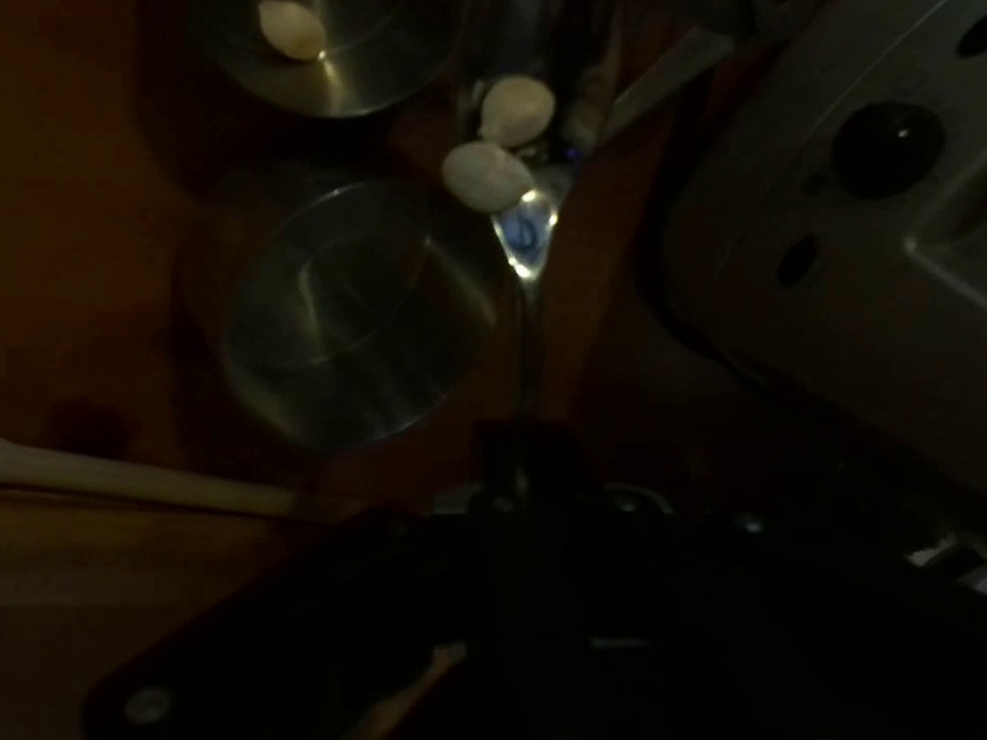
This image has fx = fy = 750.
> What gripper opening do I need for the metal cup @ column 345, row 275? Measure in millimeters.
Roughly 87 millimeters
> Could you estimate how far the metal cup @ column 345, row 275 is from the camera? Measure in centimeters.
Roughly 21.4 centimeters
